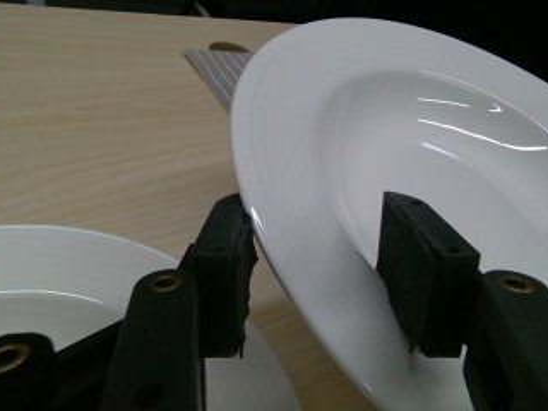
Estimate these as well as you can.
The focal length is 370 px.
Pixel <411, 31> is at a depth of 19 cm.
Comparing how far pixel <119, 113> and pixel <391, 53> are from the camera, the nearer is pixel <391, 53>.
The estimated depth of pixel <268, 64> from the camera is 14 cm.
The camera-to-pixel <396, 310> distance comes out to 9 cm.
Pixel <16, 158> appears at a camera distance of 24 cm.
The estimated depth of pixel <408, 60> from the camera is 18 cm.
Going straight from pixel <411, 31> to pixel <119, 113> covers 22 cm.
